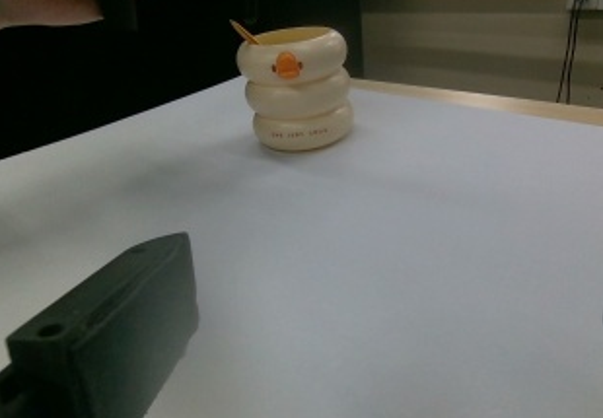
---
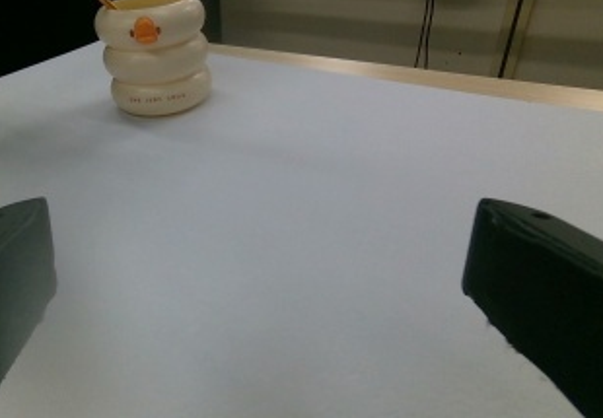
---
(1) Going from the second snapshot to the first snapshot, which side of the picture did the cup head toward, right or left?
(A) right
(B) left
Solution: A
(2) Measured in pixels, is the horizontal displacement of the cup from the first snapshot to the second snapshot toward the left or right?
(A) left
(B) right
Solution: A
